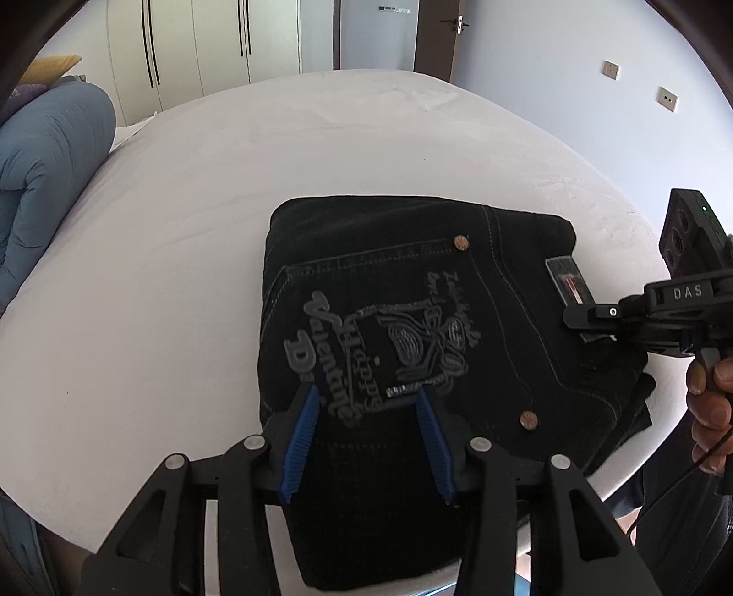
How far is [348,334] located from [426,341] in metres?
0.041

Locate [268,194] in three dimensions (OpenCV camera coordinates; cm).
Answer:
(-10.4, -13.3, 27.3)

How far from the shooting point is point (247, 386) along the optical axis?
0.160m

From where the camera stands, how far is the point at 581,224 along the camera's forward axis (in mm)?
251

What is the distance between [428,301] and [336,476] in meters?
0.104

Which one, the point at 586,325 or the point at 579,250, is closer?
the point at 586,325

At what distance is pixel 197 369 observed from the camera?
0.165 m

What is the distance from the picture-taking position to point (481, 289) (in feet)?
0.534

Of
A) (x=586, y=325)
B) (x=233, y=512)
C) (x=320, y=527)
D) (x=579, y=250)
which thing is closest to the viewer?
(x=233, y=512)

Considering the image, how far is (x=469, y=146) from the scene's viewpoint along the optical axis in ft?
1.131

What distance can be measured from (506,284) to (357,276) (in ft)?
0.319

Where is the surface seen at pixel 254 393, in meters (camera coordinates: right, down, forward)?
(-0.066, 0.046, 0.158)

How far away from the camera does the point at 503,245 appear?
0.588 feet

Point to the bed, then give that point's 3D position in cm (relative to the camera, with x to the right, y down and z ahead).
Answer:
(183, 229), at (-19.7, -9.5, 24.9)

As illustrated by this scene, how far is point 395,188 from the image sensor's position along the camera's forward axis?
0.273m

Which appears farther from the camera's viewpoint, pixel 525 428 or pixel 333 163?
pixel 333 163

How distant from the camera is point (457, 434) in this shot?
0.085 meters

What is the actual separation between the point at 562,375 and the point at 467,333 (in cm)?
7.1
